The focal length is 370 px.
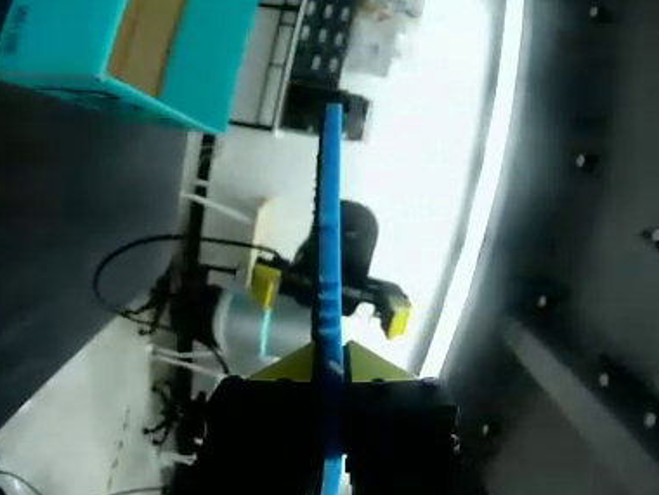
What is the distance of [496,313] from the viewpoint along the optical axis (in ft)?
10.206

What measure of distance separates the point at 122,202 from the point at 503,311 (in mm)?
3274

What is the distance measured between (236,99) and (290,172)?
0.788m

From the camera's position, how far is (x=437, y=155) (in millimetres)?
3070

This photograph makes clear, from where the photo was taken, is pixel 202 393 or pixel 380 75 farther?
pixel 202 393

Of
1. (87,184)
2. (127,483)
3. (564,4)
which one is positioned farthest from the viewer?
(564,4)

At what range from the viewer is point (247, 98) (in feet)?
9.385

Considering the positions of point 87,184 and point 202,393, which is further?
point 202,393

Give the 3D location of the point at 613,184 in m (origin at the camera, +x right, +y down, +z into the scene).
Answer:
(2.206, -0.418, 2.200)

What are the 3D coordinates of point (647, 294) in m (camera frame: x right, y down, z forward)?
(2.096, 0.393, 1.745)

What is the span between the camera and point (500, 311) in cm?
310.4

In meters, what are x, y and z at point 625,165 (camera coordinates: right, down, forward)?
(2.238, -0.544, 2.059)

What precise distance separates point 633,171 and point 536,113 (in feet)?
3.532

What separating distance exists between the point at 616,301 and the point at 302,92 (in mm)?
2813

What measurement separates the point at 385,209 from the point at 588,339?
81.44 inches

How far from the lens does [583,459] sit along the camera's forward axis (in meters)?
1.907

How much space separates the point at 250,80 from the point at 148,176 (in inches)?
99.84

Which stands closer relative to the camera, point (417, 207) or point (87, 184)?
point (87, 184)

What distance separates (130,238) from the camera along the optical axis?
2.092ft

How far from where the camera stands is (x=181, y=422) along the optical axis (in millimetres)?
2869

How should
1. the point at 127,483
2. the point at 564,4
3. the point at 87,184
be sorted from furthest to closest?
the point at 564,4 > the point at 127,483 > the point at 87,184

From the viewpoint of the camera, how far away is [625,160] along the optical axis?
206.0cm

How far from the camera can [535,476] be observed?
2356mm
